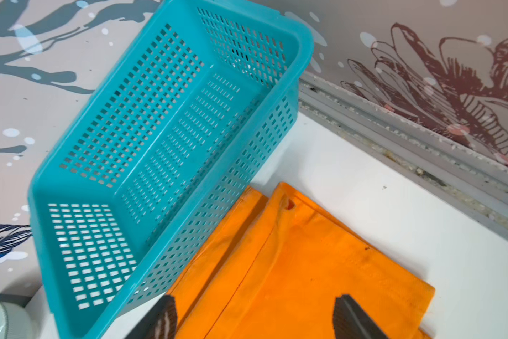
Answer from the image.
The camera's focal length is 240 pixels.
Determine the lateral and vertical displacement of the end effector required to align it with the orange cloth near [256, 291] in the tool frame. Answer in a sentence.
Shift 0.2 centimeters to the right and 14.2 centimeters down.

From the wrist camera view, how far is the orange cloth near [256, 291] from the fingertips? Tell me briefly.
18.5 centimeters, roughly.

